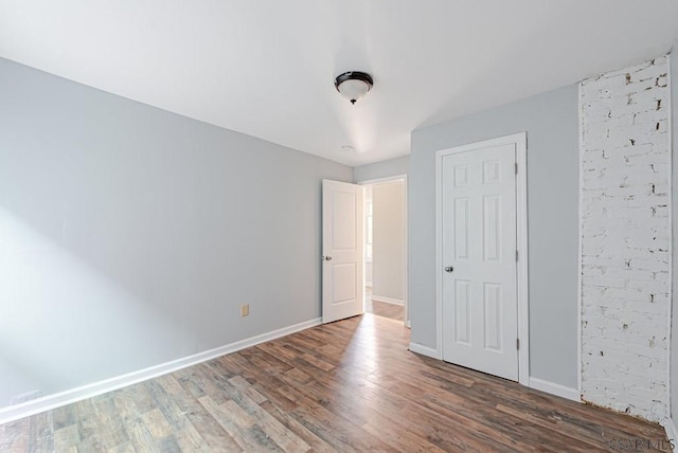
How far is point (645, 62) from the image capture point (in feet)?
6.48

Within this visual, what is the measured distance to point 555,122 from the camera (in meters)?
2.35

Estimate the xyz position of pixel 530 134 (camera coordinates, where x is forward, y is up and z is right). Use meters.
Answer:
(2.47, 0.79, 1.64)

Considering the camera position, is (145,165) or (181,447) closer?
(181,447)

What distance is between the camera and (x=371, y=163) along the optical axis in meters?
4.60

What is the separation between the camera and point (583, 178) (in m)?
2.21

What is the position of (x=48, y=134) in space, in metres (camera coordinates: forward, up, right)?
(2.15, 0.68, -2.17)

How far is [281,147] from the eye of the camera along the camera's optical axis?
3752 mm

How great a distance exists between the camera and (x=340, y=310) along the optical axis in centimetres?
435

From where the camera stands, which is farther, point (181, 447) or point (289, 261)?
point (289, 261)

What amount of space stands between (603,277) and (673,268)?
35cm

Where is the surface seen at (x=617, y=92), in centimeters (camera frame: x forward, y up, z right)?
(208, 97, 201)

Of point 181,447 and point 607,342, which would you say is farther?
point 607,342

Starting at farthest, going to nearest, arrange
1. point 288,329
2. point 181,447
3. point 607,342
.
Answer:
point 288,329 → point 607,342 → point 181,447

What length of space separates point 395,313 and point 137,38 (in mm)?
4494

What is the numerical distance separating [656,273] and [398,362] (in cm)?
209

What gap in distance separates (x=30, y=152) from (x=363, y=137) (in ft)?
9.49

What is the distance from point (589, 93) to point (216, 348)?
4024mm

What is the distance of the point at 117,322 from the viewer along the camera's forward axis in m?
2.41

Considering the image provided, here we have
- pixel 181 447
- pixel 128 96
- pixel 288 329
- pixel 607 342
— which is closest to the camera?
pixel 181 447

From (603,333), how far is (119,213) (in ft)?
12.9

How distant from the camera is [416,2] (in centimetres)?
146

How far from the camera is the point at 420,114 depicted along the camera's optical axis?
2814 millimetres
